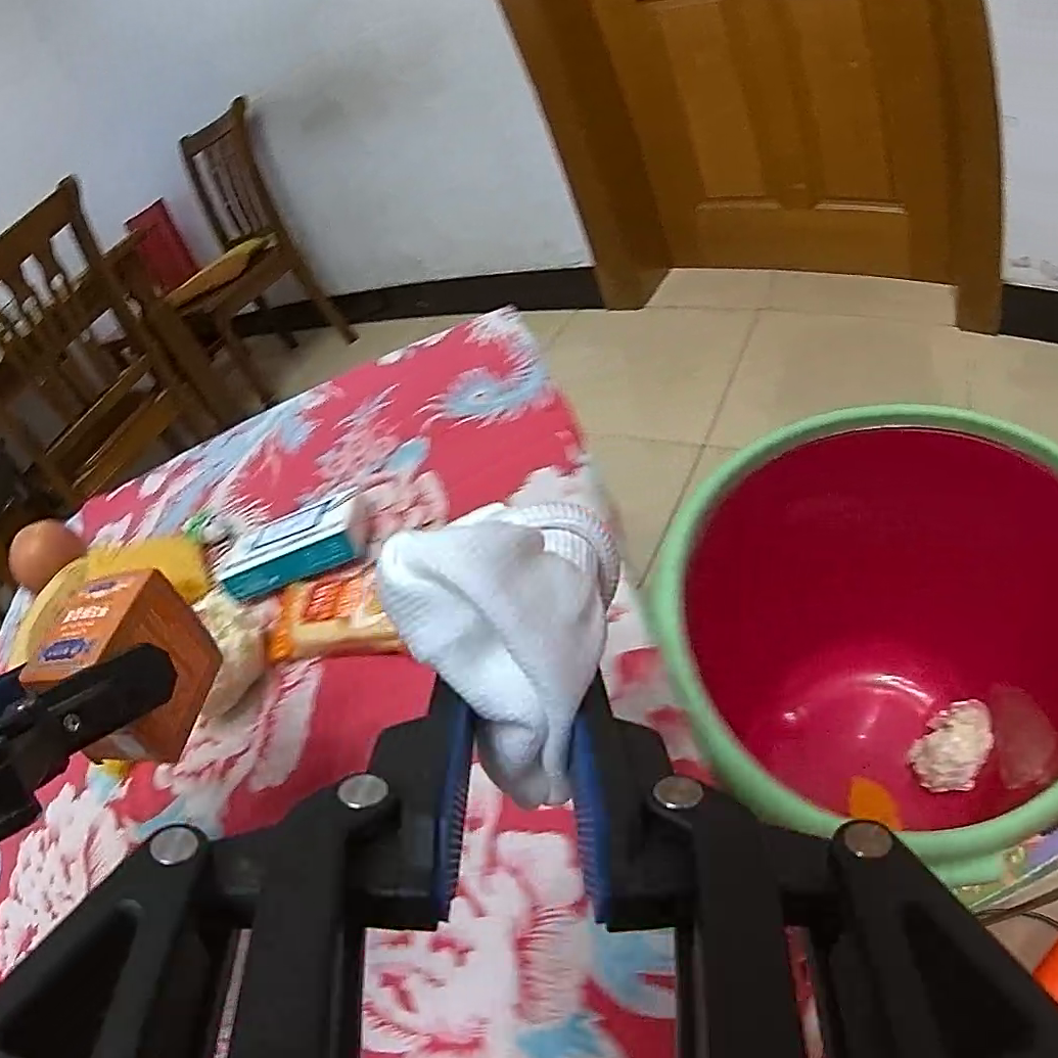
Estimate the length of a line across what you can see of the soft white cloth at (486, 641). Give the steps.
Physical size ≈ 3.5 cm
Edges: (393, 620), (597, 666)
Size in pixels = √((597 − 393)² + (666 − 620)²) = 209 px
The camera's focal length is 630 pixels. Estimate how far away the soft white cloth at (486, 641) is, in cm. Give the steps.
Depth = focal length × physical size ÷ size in pixels = 630 × 3.5 ÷ 209 = 10.6 cm
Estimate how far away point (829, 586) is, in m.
0.391
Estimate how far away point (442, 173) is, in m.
1.488
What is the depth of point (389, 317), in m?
2.011
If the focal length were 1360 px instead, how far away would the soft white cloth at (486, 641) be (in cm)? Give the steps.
Depth = focal length × physical size ÷ size in pixels = 1360 × 3.5 ÷ 209 = 22.8 cm
